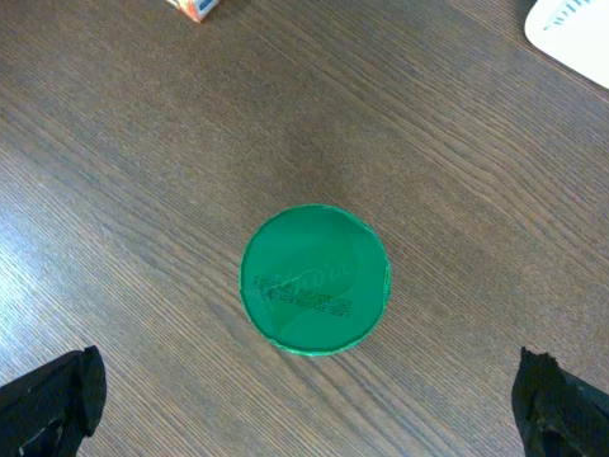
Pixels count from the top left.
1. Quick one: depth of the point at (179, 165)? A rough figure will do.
~11 in
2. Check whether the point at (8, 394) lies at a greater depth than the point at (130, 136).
No
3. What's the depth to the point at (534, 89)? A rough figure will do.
~11 in
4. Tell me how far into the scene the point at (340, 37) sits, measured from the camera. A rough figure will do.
~11 in
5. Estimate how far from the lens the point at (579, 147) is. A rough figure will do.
~11 in
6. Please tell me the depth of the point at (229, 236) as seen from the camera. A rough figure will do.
~10 in
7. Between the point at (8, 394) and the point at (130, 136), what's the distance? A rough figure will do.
~9 in
